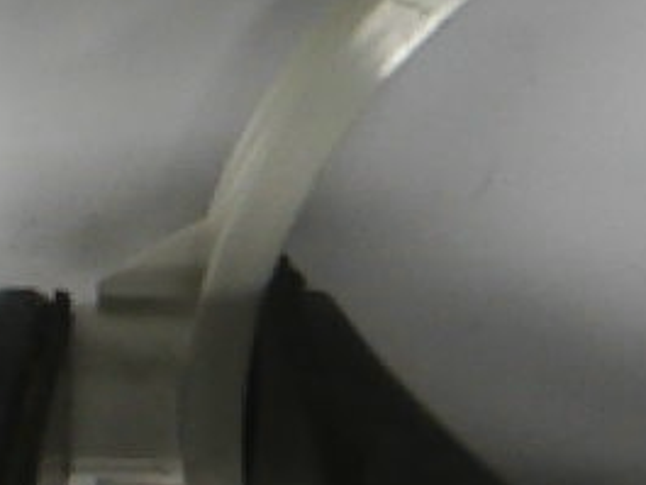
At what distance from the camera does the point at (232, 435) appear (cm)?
Estimated at 12.6 cm.
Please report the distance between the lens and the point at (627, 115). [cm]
The point at (627, 115) sits about 14.9 cm away.
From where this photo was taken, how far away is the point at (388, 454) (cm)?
That's 9.2 cm.
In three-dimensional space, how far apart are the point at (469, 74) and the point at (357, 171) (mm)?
Roughly 17 mm in a straight line.
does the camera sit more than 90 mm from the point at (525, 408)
yes
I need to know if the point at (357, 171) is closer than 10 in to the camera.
yes
